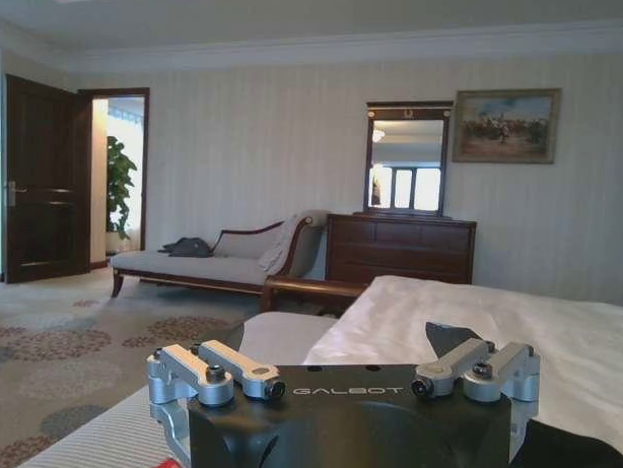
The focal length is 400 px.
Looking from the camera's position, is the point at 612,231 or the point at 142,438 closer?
the point at 142,438

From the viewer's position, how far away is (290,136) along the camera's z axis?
3.70m

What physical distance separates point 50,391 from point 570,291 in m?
3.54

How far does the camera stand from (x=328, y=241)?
10.589 ft

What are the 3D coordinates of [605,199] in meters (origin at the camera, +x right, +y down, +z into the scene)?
(2.285, -0.268, 3.073)

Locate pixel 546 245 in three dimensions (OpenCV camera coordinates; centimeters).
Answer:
(189.6, 9.0, 319.6)

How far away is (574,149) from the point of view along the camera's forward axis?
3113 mm

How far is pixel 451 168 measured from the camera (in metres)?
3.36

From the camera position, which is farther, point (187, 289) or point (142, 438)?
point (187, 289)

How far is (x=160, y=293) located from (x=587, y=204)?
12.060 feet

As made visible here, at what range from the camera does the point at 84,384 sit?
1.87m

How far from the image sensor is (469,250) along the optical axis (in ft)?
9.63

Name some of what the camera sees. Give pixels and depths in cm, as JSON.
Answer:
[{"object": "green plant", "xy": [119, 183], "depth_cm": 502.9}, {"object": "dark door", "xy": [38, 177], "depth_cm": 388.8}]

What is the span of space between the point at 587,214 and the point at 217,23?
3.40m

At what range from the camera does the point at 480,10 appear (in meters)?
2.94

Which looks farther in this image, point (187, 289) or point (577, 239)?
point (187, 289)

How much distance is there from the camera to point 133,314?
3005mm

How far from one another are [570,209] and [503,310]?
8.077ft
